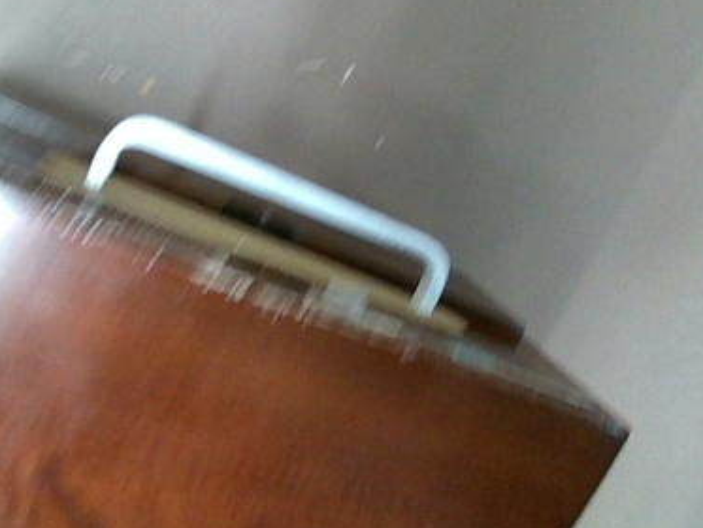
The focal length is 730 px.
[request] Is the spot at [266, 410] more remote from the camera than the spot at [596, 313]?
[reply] No.
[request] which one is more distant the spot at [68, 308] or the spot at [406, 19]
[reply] The spot at [406, 19].
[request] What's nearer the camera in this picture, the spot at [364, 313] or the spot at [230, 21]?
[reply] The spot at [364, 313].
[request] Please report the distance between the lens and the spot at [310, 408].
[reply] 289 mm.
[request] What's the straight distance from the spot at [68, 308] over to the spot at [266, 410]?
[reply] 86 mm.
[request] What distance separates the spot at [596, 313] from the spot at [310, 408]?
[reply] 326 mm.
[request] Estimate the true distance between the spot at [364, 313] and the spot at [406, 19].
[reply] 241 mm.
